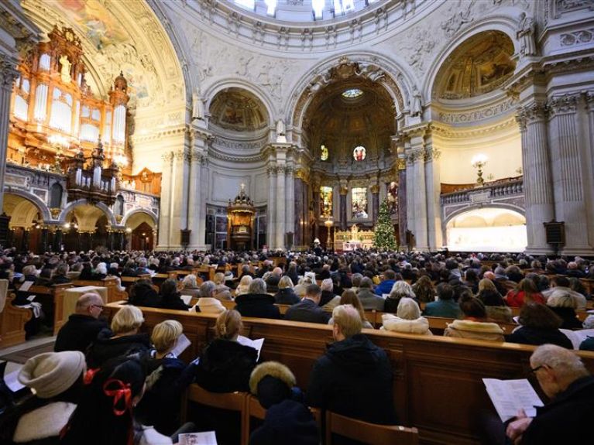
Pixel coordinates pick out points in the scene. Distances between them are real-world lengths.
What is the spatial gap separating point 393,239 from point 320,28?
48.3 ft

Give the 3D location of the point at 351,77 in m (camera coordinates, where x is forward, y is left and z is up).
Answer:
(19.66, -3.58, 9.62)

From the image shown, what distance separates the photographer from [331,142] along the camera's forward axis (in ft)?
85.6

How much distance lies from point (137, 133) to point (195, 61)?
18.2 ft

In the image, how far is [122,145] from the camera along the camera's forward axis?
1761cm

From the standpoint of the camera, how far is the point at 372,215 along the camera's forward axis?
24.6 m

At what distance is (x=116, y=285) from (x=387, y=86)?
1817 centimetres

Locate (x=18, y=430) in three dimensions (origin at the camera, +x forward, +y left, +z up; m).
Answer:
(1.29, 1.20, -0.90)

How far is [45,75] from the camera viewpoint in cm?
1483

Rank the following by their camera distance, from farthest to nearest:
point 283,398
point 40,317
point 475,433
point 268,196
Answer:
point 268,196
point 40,317
point 475,433
point 283,398

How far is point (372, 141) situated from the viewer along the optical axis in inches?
993

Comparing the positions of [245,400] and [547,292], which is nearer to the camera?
[245,400]

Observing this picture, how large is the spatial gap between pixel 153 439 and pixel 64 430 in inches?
15.1

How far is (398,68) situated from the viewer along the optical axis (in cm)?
1764

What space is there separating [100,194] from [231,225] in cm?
755

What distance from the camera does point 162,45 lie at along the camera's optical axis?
54.4 feet

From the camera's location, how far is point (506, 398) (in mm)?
1751

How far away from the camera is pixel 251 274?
7.15 metres

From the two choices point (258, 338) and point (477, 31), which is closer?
point (258, 338)

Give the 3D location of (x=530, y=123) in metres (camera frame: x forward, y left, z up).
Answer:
(11.16, -8.75, 3.72)

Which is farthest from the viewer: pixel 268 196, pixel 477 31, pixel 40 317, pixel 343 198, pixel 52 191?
pixel 343 198

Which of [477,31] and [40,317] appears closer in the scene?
[40,317]

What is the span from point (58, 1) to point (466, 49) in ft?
69.4
